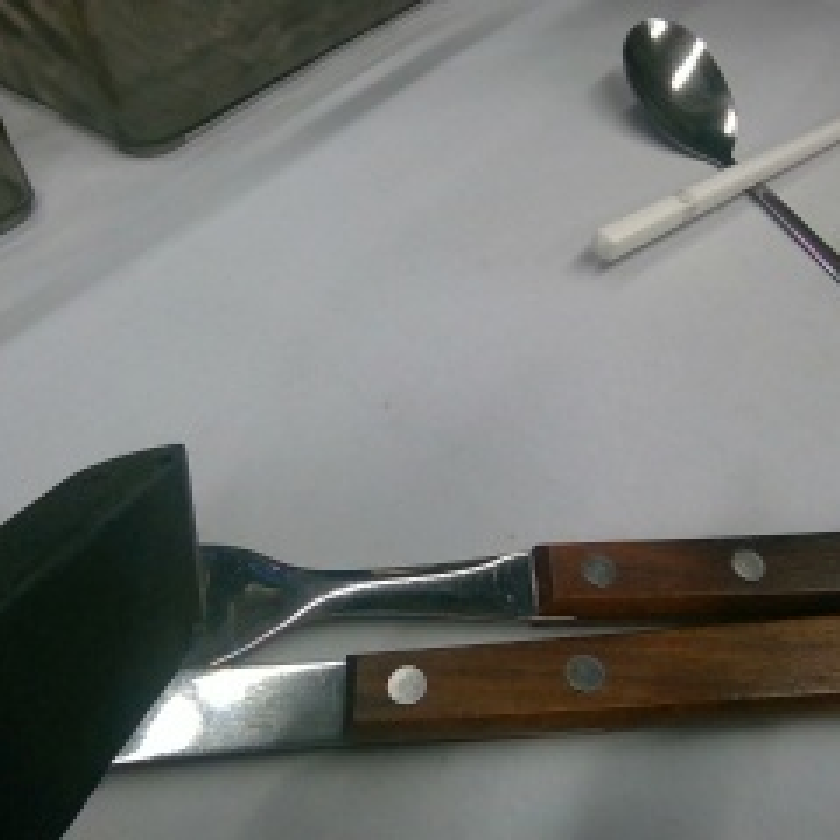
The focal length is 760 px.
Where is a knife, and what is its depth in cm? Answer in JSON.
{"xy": [820, 663], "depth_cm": 12.1}
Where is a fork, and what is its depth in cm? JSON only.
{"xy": [736, 579], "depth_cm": 13.0}
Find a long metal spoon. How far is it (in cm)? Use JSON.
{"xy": [673, 75], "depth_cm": 22.8}
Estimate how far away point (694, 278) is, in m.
0.196
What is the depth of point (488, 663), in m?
0.118
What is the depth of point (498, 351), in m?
0.174
